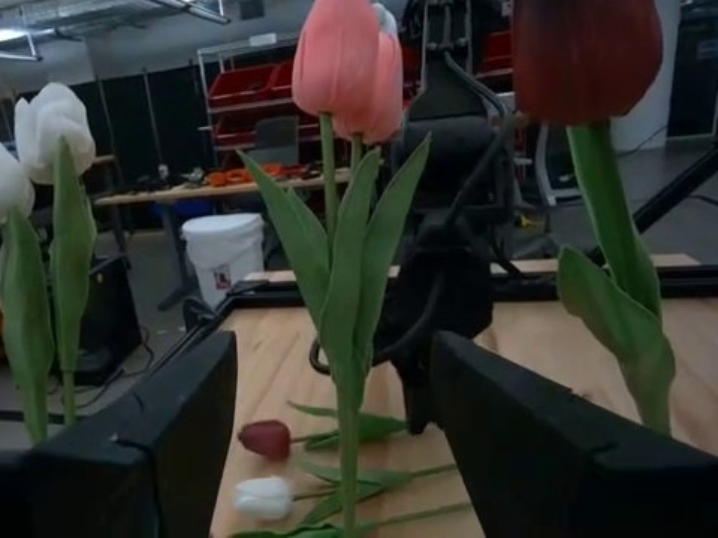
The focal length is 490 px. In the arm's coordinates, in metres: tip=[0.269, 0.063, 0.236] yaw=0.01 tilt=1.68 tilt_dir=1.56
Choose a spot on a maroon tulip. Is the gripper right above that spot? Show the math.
Maroon tulip: at (587, 54)
Going straight down, the gripper lands: below the image
Gap right in the image ≈ 0.061 m
Gap up in the image ≈ 0.012 m
Image right, in the arm's axes = (cos(yaw), sin(yaw)) = (cos(0.01), sin(0.01)) = (1.000, 0.010)
Image up, in the arm's axes = (-sin(yaw), cos(yaw)) = (-0.010, 1.000)
Move = gap right * image right + gap up * image up = 0.061 * (1.000, 0.010) + 0.012 * (-0.010, 1.000) = (0.061, 0.013) m
New position = tip + move = (0.269, 0.063) + (0.061, 0.013) = (0.330, 0.076) m
Length of the move = sqrt(0.061^2 + 0.013^2) = 0.062 m
Lined up (within 0.02 m)? 0.062 >= 0.02, so no
